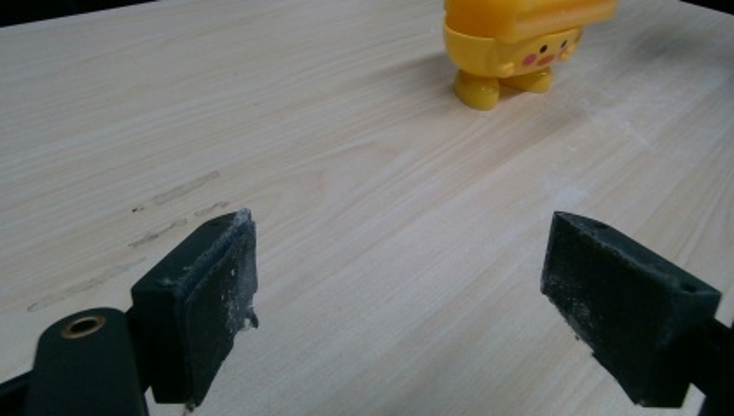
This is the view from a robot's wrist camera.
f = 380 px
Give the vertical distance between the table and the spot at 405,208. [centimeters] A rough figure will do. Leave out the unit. 0
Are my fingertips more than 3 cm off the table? Yes.
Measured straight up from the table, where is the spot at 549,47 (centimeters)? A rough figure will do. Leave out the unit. 5
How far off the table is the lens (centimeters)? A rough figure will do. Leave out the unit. 16
